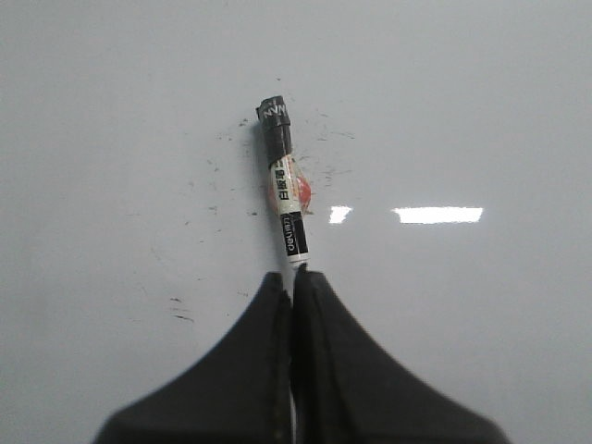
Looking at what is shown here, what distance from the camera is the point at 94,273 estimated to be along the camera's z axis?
12.58 inches

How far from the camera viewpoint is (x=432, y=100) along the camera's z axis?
33.1 cm

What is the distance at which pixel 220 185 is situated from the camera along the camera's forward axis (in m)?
0.33

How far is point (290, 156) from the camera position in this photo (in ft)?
1.00

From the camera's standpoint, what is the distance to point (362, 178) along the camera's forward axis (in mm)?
326

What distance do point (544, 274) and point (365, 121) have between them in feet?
0.53

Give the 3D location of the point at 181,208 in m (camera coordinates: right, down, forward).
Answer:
(-0.082, 0.005, 0.324)

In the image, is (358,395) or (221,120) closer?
(358,395)

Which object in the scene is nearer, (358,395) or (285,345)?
(358,395)

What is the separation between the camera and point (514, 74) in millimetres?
332

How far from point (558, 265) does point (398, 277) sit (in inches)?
4.32

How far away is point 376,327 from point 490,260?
92 mm

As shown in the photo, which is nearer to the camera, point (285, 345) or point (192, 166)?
point (285, 345)

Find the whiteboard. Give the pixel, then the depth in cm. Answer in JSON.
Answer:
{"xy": [481, 111], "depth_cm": 33.0}

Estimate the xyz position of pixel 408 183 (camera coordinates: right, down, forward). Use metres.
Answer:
(0.080, -0.013, 0.325)

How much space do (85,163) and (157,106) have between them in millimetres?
65

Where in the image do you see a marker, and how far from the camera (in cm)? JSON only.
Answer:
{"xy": [285, 185], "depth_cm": 29.8}

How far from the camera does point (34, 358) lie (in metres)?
0.31

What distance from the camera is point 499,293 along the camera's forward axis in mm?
315
